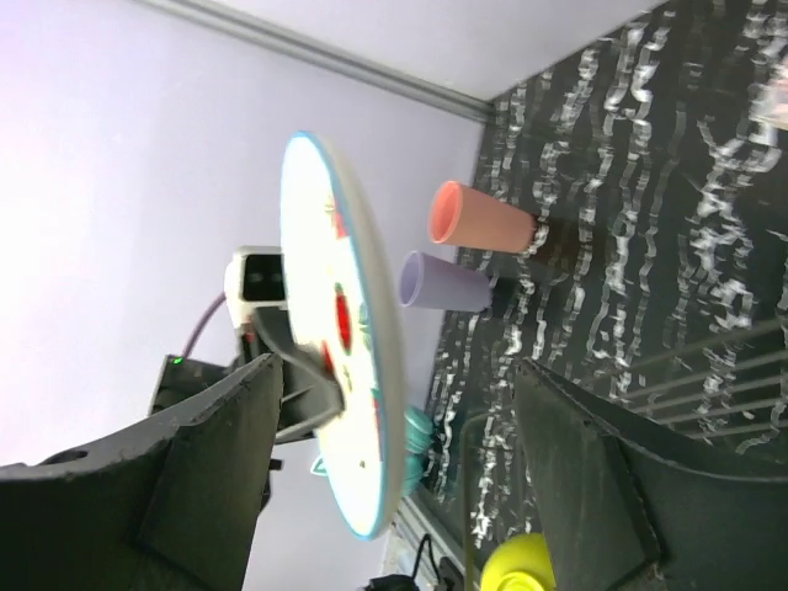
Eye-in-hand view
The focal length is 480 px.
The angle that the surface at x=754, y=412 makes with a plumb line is 89°.
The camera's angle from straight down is 70°.
